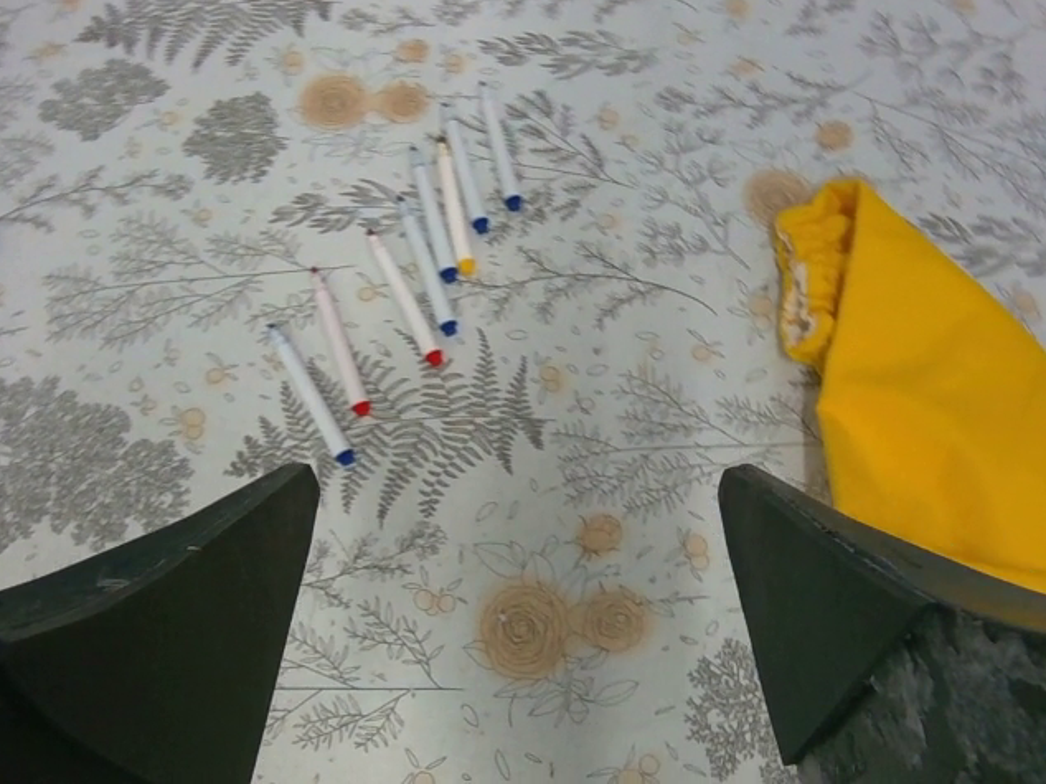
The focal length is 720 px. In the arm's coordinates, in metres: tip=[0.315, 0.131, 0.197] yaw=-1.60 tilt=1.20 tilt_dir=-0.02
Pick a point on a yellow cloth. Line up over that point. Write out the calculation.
Yellow cloth: pixel (937, 390)
Going straight down, the gripper lands at: (535, 569)
Offset right in the image ≈ 0.184 m
Offset up in the image ≈ 0.074 m
Image right, in the arm's axes = (cos(yaw), sin(yaw)) = (cos(-1.60), sin(-1.60)) = (-0.029, -1.000)
Image up, in the arm's axes = (-sin(yaw), cos(yaw)) = (1.000, -0.029)
Move = offset right · image right + offset up · image up = 0.184 · (-0.029, -1.000) + 0.074 · (1.000, -0.029) = (0.069, -0.186) m
Goal = tip + move = (0.315, 0.131) + (0.069, -0.186) = (0.384, -0.055) m
Length of the move = √(0.069² + (-0.186)²) = 0.198 m
Lined up before moving (within 0.02 m)? 0.198 ≥ 0.02, so no
